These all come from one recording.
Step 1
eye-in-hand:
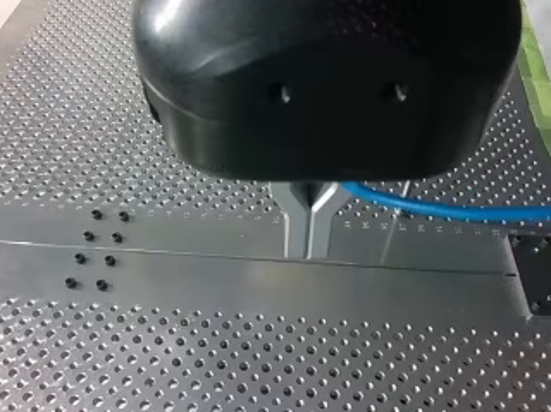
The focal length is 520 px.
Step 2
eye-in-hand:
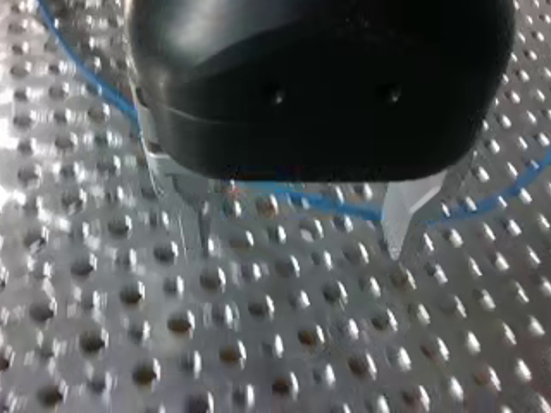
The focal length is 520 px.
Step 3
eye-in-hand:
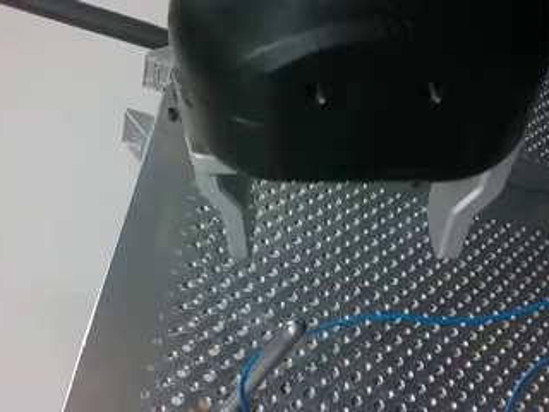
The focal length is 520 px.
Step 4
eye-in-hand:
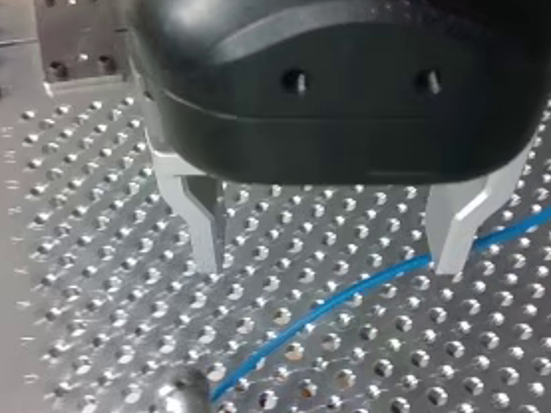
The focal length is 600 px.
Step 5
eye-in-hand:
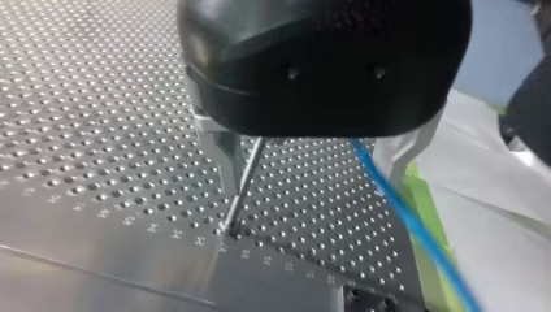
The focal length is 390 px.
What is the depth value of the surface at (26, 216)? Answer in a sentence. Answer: The surface at (26, 216) is at a depth of 296 mm.
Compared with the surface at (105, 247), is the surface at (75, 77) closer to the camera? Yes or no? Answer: no
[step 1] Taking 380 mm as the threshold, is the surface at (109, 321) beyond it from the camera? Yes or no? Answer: yes
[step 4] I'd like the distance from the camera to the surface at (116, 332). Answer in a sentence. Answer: Measured from the camera, the surface at (116, 332) is 297 mm away.
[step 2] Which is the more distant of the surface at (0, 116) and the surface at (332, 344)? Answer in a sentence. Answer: Between the surface at (0, 116) and the surface at (332, 344), the greater distance from the camera belongs to the surface at (0, 116).
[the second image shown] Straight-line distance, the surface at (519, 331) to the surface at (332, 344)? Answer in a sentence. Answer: The distance from the surface at (519, 331) to the surface at (332, 344) is 96 mm.
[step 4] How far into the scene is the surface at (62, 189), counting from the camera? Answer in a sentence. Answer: The scene depth at the surface at (62, 189) is 346 mm.
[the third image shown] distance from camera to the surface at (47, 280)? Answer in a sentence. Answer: From the lens, the surface at (47, 280) is about 413 mm away.
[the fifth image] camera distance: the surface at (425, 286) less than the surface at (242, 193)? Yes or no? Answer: no
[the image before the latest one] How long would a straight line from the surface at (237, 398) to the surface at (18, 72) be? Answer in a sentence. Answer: The segment joining the surface at (237, 398) and the surface at (18, 72) has a length of 258 mm.
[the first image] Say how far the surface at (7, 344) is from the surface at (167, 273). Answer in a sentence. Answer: The distance separating the surface at (7, 344) and the surface at (167, 273) is roughly 156 mm.
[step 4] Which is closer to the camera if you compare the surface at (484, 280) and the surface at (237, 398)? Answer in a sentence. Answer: The nearer to the camera, of the surface at (484, 280) and the surface at (237, 398), is the surface at (237, 398).
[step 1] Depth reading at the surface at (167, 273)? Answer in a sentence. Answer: Relative to the camera, the surface at (167, 273) sits at a depth of 525 mm.
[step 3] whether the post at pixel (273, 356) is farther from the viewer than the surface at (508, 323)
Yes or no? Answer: no
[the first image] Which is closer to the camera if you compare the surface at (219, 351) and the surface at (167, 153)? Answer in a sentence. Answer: Of the surface at (167, 153) and the surface at (219, 351), the one nearer the lens is the surface at (219, 351).
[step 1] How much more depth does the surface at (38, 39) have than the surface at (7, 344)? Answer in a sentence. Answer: From the viewpoint, the surface at (38, 39) is farther than the surface at (7, 344) by approximately 336 mm.
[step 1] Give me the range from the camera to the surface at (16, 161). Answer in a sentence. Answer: From the lens, the surface at (16, 161) is about 627 mm away.
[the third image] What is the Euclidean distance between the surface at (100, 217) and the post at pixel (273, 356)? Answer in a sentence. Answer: The estimated distance from the post at pixel (273, 356) to the surface at (100, 217) is 243 mm.
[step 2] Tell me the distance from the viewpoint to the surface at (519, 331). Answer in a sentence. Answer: The depth of the surface at (519, 331) is 263 mm.
